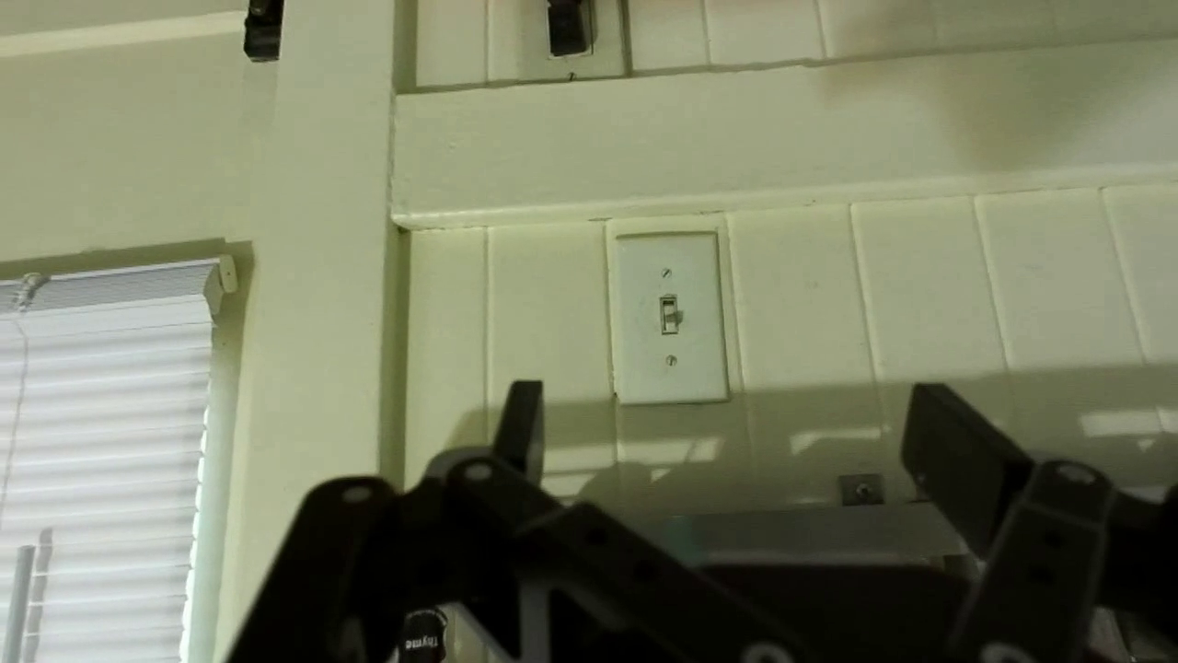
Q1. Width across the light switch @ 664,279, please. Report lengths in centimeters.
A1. Looks like 7.2 cm.

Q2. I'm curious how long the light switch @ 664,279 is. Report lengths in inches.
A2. It comes to about 4.6 in.

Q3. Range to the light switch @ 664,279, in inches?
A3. About 17.8 in.

